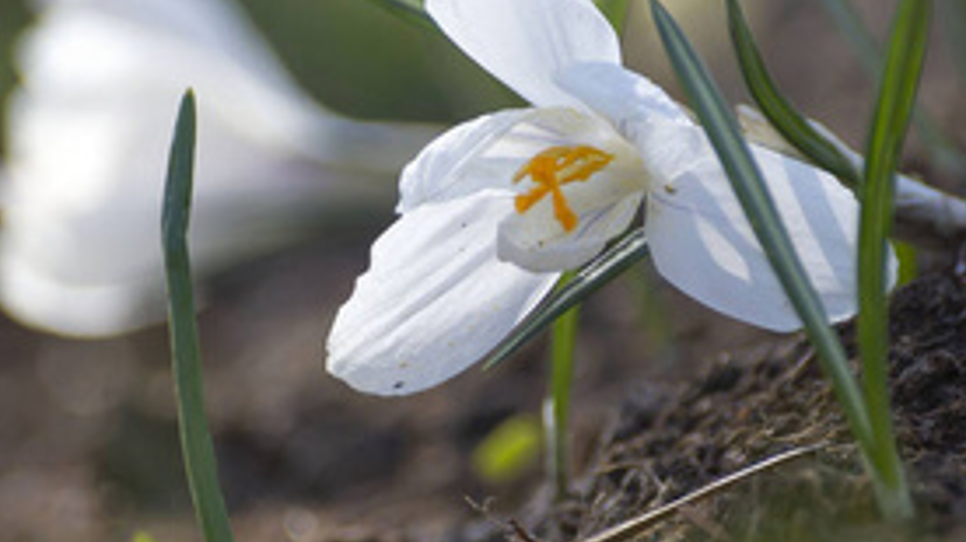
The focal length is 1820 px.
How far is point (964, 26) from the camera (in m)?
0.301
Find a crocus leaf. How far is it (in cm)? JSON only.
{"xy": [887, 190], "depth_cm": 20.3}
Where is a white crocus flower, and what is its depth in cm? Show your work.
Location: (561, 194)
Edges: (400, 208), (841, 187)
Apparent span = sqrt((841 - 400)**2 + (208 - 187)**2) = 441 px
Real span ~ 5.3 cm
Distance = focal length * real span / apparent span = 1820 * 5.3 / 441 = 21.9 cm
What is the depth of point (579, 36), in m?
0.209
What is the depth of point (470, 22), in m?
0.212
